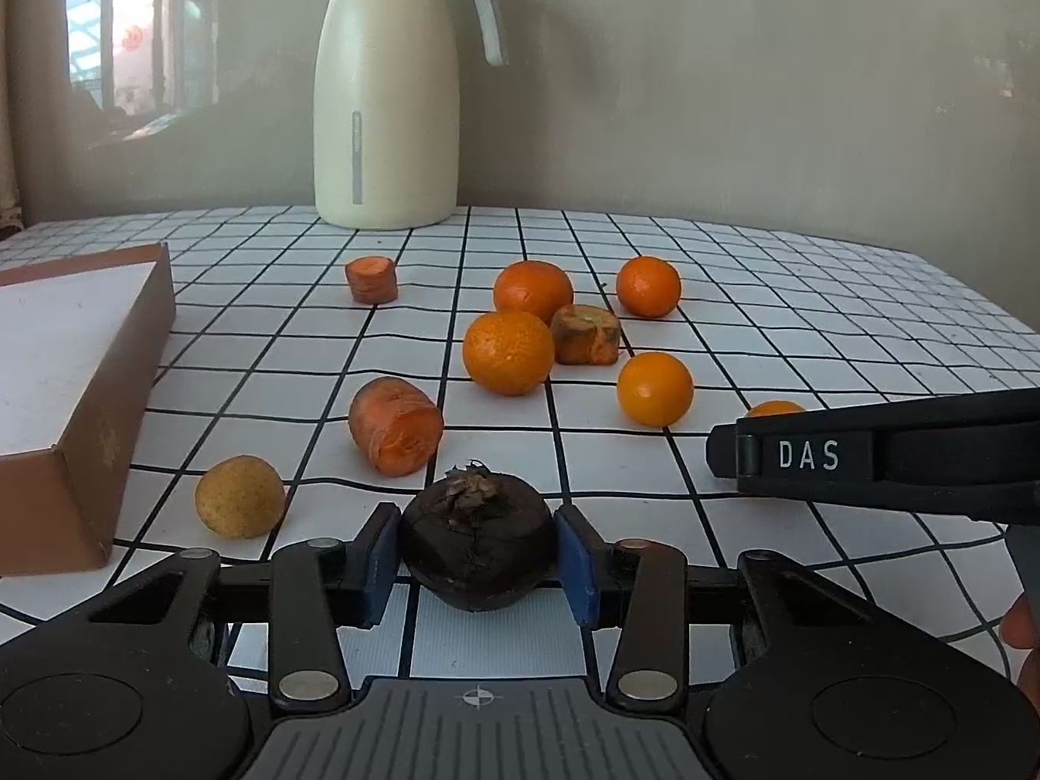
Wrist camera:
Of the cream thermos jug and the small yellow fruit, the shallower in depth is the small yellow fruit.
The z-distance from the camera to the brown cardboard box is 218 millimeters.
The dark purple mangosteen has a width of 36 millimeters.
The vector from the brown cardboard box at (16,403) to the dark purple mangosteen at (476,550) has a length of 246 millimeters.
